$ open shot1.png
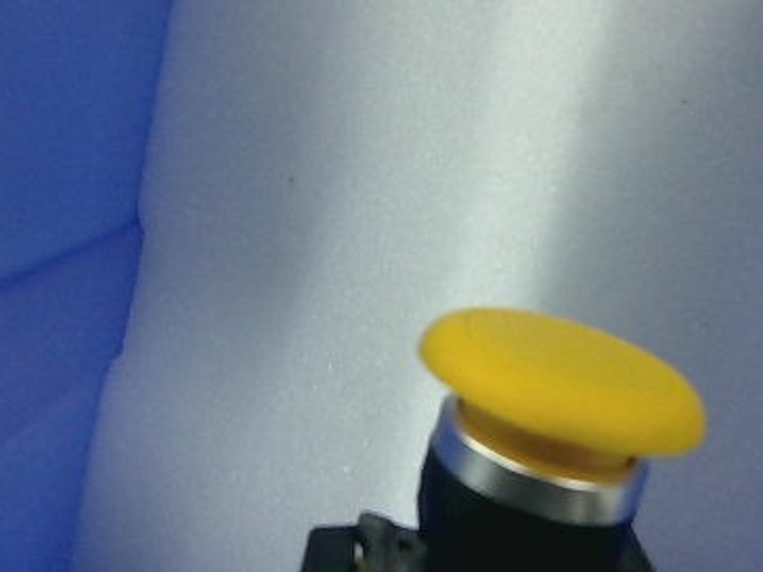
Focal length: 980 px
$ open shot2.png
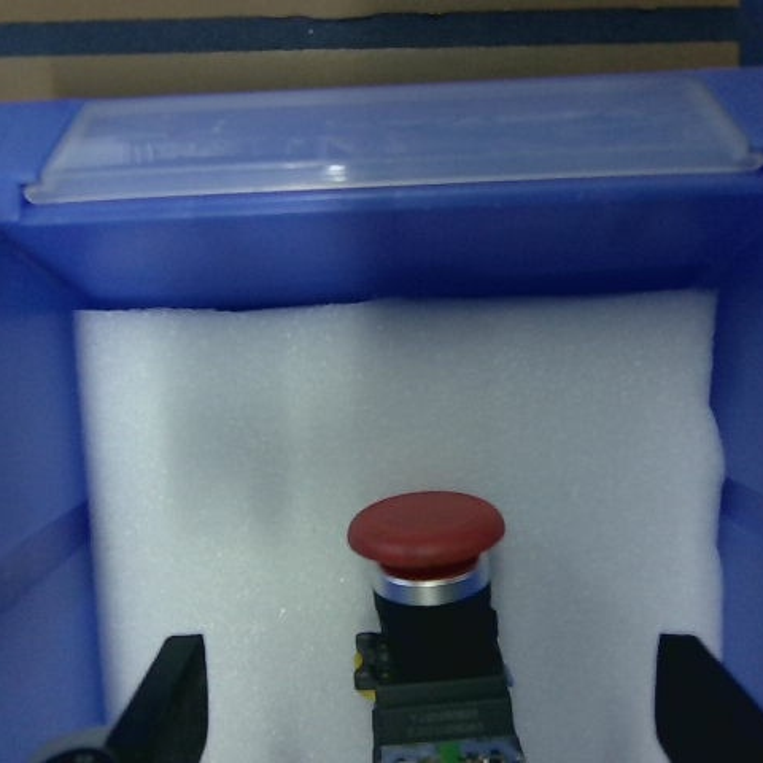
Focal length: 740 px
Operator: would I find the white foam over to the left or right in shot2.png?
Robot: left
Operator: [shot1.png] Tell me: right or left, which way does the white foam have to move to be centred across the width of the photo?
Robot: left
